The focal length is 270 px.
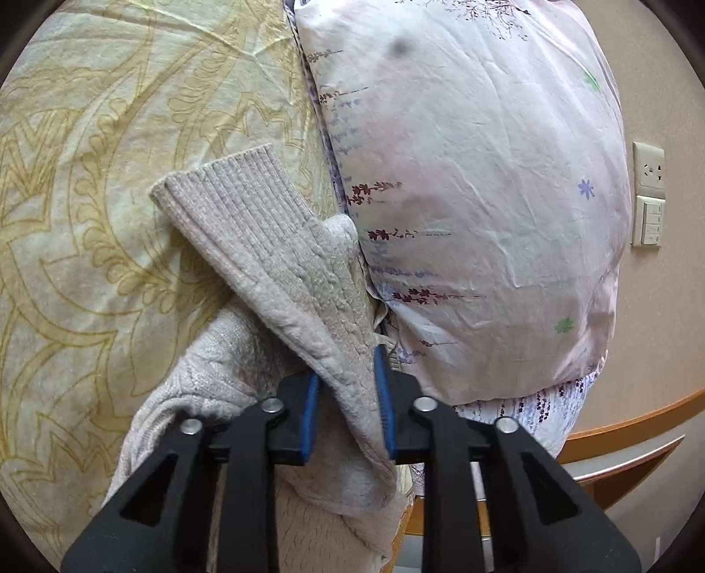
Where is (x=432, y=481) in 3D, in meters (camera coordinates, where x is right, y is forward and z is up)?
(0.019, 0.049, -0.045)

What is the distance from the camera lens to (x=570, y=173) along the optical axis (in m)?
0.140

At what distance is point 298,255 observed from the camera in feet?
0.405

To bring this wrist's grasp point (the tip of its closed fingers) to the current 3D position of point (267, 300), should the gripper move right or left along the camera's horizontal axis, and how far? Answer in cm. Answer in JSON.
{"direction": "left", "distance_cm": 2.8}

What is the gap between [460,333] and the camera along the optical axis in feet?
0.780

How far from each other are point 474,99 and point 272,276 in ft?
0.554

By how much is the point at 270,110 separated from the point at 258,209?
0.076 m

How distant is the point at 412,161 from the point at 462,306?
0.127 metres

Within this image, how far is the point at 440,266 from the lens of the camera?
205 mm

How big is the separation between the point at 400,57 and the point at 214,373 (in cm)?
20.6

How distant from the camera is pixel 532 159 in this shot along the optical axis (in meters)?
0.142

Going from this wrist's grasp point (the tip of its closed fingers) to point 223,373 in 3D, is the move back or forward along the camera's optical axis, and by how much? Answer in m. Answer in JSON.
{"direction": "back", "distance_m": 0.048}

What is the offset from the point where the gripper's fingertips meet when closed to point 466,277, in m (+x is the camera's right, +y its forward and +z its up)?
(0.092, 0.070, 0.043)

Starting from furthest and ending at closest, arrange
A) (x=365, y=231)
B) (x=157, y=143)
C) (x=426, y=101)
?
(x=365, y=231) → (x=426, y=101) → (x=157, y=143)

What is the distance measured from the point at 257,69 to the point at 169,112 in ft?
0.248

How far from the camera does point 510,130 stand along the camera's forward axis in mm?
138

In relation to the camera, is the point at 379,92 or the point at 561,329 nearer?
the point at 379,92

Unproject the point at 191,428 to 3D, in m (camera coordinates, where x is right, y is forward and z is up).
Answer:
(-0.046, 0.060, -0.040)

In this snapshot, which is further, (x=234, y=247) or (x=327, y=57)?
(x=327, y=57)

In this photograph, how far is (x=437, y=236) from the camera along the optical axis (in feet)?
0.626

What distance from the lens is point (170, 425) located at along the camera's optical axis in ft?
0.200

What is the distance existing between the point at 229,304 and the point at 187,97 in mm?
92

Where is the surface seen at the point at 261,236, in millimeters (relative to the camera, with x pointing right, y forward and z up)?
(-36, 104, 21)

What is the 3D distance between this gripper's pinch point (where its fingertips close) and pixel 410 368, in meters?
0.192

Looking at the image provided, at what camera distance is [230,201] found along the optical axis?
0.092 metres

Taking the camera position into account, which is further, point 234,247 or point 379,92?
point 379,92

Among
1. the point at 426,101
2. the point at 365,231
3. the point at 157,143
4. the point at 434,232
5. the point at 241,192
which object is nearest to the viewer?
the point at 157,143
